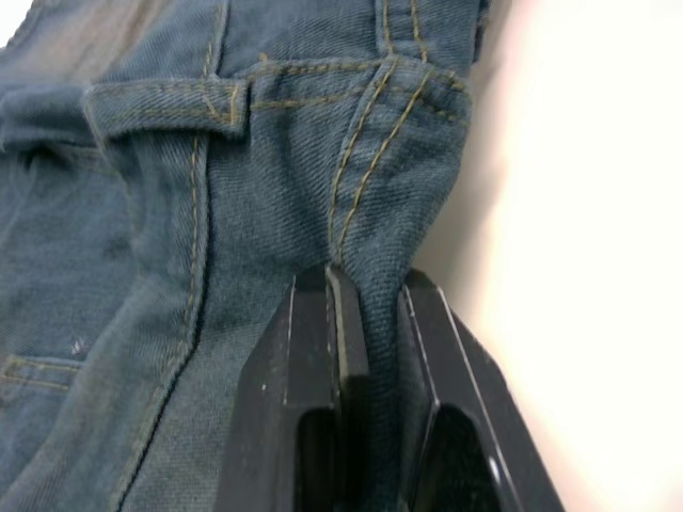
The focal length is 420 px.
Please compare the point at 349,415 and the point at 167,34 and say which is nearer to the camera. point at 349,415
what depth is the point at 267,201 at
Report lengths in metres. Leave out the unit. 0.099
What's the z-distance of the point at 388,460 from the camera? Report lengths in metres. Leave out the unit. 0.072
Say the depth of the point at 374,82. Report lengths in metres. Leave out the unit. 0.094
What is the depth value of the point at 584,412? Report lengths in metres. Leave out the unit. 0.090
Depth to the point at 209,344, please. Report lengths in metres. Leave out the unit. 0.102
